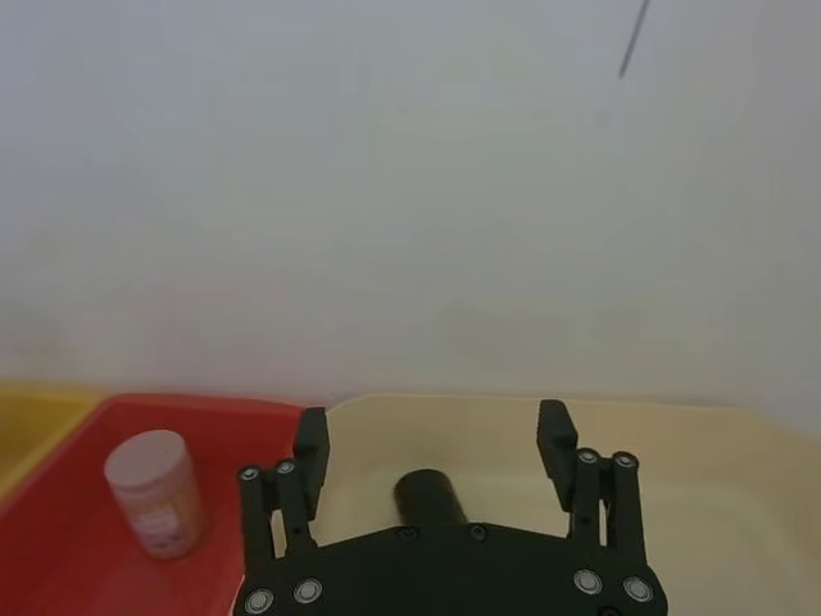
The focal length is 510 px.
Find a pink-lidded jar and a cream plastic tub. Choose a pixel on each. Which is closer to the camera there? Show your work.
Pink-lidded jar: pixel (149, 471), depth ≈ 32.7 cm
Cream plastic tub: pixel (731, 484), depth ≈ 39.6 cm
Depths: 32.7 < 39.6
Answer: pink-lidded jar
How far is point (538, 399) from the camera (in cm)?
38.9
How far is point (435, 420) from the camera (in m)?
0.407
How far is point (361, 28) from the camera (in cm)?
29.5
